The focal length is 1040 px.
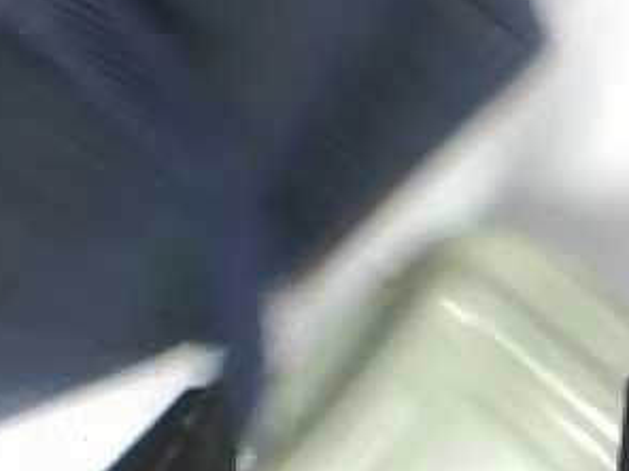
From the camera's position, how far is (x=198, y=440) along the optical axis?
10.3 centimetres

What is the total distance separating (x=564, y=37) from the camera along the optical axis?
316mm

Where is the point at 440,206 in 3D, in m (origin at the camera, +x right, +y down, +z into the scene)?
(0.039, -0.009, 0.323)

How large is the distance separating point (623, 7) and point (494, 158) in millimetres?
60

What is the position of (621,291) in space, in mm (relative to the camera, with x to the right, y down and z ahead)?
(90, 17, 298)

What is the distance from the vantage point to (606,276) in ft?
0.985

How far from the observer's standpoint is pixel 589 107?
1.015 feet

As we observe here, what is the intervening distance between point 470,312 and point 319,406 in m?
0.043

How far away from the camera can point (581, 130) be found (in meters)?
0.310

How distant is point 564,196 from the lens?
0.309m

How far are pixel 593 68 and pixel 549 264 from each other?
0.086 meters

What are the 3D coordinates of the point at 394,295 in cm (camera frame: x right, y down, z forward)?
(1.9, 1.5, 25.4)

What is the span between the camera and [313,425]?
0.254 meters

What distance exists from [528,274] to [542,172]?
0.232ft

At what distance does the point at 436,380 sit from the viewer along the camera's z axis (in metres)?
0.249

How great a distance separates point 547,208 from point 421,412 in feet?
0.298

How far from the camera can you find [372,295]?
26.3cm
